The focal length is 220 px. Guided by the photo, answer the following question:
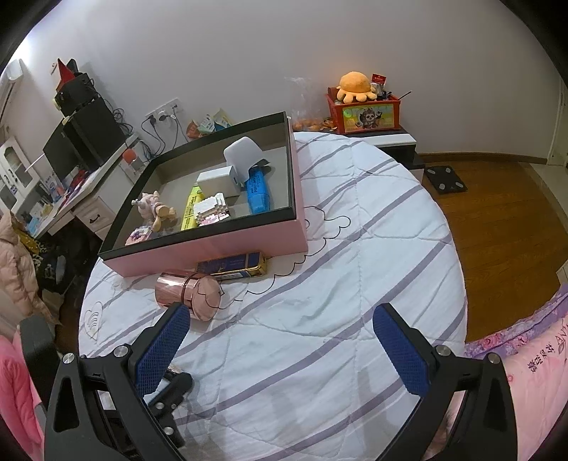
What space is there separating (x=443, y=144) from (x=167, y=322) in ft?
5.578

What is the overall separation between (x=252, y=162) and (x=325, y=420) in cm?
30.0

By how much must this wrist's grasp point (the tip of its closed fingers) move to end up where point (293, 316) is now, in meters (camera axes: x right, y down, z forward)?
(0.010, 0.025, 0.049)

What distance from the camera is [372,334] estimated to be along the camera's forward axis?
0.491 ft

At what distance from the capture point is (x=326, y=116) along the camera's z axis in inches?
40.60

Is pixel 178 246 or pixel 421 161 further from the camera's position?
pixel 421 161

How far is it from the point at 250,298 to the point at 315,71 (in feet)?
3.683

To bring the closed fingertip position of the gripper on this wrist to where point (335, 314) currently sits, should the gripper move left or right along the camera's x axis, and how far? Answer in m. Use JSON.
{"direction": "right", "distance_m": 0.044}

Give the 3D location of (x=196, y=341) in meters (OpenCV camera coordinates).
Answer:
(-0.082, 0.095, 0.186)

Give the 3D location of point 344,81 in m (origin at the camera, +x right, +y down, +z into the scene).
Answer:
(0.290, -0.731, 0.760)

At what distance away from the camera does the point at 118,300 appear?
244 millimetres

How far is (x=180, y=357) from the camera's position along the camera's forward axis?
0.585 ft

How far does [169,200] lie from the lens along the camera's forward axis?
1.138 feet

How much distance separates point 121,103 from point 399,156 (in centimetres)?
158.7

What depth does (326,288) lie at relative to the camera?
18.5 cm

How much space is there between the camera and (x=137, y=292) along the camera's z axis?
0.798ft

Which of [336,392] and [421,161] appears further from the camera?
[421,161]

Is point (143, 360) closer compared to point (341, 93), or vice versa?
point (143, 360)

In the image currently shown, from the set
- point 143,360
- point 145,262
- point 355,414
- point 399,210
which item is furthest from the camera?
point 145,262

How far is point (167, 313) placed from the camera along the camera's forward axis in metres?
0.092

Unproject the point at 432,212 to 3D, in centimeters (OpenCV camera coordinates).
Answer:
(16.8, -3.4, 19.8)

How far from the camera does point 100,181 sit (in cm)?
80.8

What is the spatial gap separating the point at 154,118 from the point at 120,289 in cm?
119.9

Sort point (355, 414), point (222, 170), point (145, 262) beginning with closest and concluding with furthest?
point (355, 414) → point (145, 262) → point (222, 170)

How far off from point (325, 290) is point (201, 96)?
120.8 centimetres

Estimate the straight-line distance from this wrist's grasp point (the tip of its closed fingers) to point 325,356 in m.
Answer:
0.065

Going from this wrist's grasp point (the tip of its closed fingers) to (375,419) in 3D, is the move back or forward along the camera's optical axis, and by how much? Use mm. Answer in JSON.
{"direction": "back", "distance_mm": 21}
